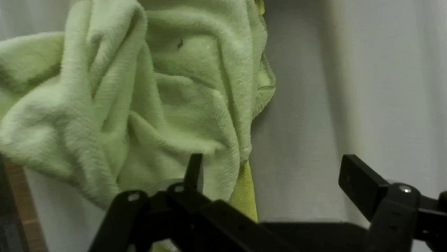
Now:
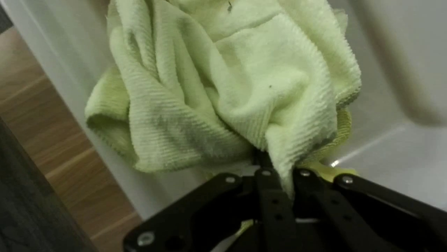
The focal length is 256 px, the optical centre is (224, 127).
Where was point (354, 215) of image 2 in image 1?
on the gripper
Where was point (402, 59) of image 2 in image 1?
hidden
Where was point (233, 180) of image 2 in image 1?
on the gripper
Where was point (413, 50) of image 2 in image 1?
hidden
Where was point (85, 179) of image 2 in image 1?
hidden
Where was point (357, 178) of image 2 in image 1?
on the gripper
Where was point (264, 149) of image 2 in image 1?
moved
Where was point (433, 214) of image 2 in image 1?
on the gripper
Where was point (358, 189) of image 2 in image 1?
on the gripper
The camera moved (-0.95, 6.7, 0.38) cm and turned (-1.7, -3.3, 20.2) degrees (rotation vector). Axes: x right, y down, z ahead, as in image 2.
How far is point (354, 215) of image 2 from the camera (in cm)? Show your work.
Same point in image 1: it moves with the camera, so can't triangulate
Estimated depth ≈ 9.0 cm
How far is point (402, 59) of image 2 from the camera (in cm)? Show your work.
Same point in image 1: hidden, so can't triangulate
Estimated depth ≈ 23.3 cm
